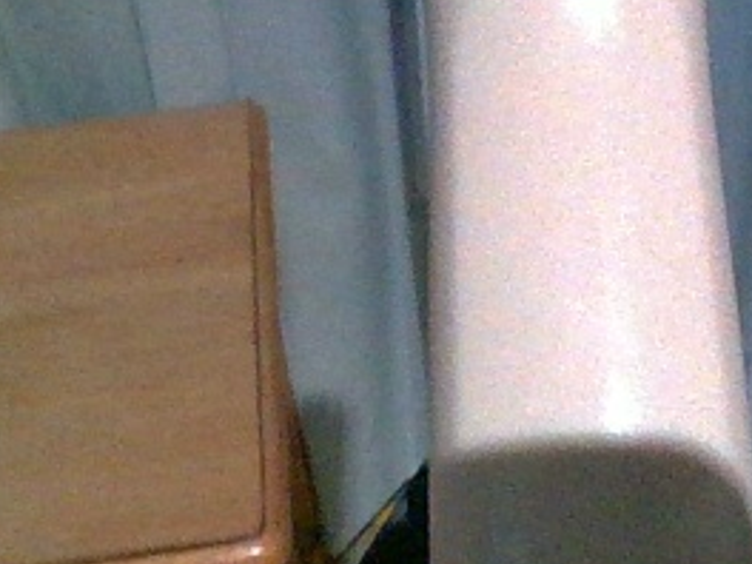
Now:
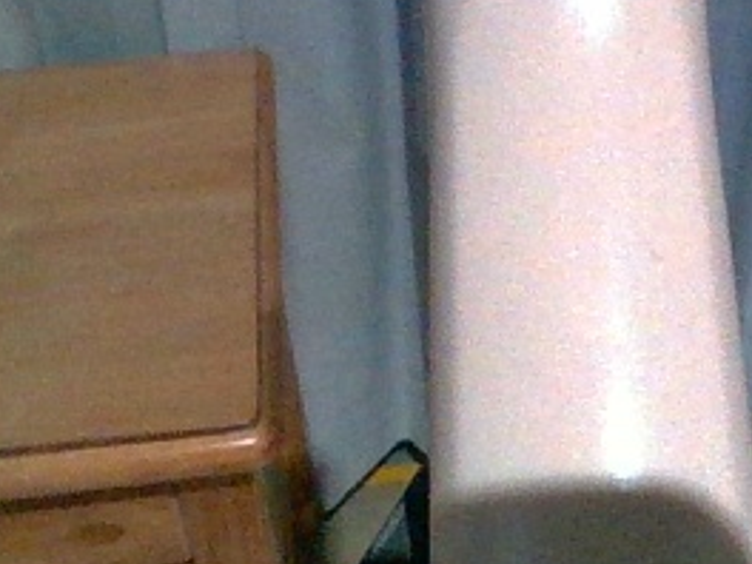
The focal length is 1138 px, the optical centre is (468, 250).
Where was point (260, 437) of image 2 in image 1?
[265, 545]
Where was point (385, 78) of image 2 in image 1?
[382, 124]
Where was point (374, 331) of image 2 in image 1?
[378, 375]
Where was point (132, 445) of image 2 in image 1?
[132, 561]
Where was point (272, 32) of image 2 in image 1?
[264, 83]
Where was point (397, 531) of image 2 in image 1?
on the gripper
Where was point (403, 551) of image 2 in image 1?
on the gripper
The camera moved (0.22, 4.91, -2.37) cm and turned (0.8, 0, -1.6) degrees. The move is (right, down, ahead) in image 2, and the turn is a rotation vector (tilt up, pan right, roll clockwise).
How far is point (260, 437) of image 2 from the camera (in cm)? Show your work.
Same point in image 1: (265, 545)
Lens distortion: small
With the camera's turn undone = (265, 545) rotated by (-0.8, 0, 1.6) degrees = (256, 556)
Shift in y = 556 - 437 = 119 px
Pixels from centre = 556 - 250 = 306 px
Depth = (focal length * move down - pixels from centre * move ahead) / shift = (1138 * 4.91 - 306 * (-2.37)) / 119 = (5587.58 - (-725.22)) / 119 = 6312.8 / 119 = 53.0 cm
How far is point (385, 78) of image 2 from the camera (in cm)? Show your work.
Same point in image 1: (382, 124)
Lens distortion: small
With the camera's turn undone = (382, 124) rotated by (-0.8, 0, 1.6) degrees = (385, 138)
Shift in y = 138 - 78 = 60 px
Pixels from centre = 138 - 250 = -112 px
Depth = (focal length * move down - pixels from centre * move ahead) / shift = (1138 * 4.91 - (-112) * (-2.37)) / 60 = (5587.58 - 265.44) / 60 = 5322.14 / 60 = 88.7 cm
